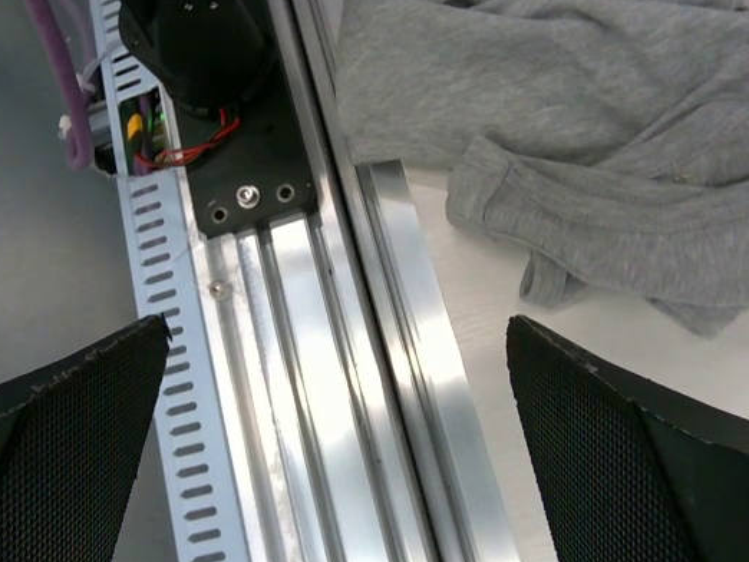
end effector advance needed to reach the crumpled grey jersey garment at pixel (577, 91) = 13.7 cm
the crumpled grey jersey garment at pixel (577, 91) lateral offset from jaws = 10.8 cm right
the ribbed aluminium frame rail at pixel (277, 377) left or right of hand = Left
remaining TCP advance to the ribbed aluminium frame rail at pixel (277, 377) = 6.0 cm
